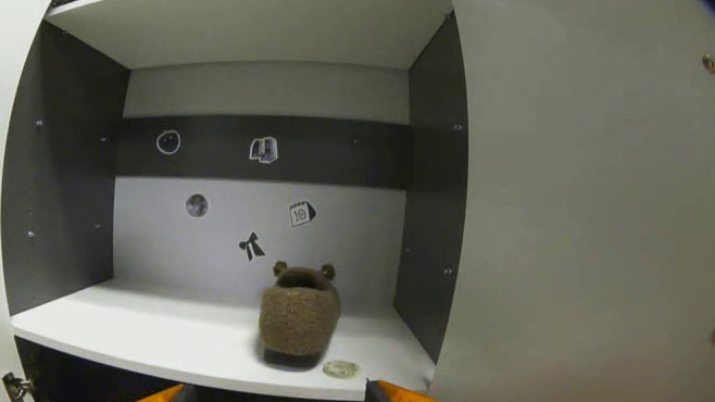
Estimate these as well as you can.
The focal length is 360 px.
camera distance difference the point at (422,107) vs the shelved shoe seen at (299,319) (meters) = 0.18
depth at the point at (347,132) (meters) = 0.54
distance camera to the point at (399,318) (meters) = 0.47
the point at (541,334) camera depth (meters) = 0.16
lens-to-point at (413,135) distance (meters) = 0.53
distance camera to the point at (401,238) (meters) = 0.55
depth at the point at (480,247) (meters) = 0.25
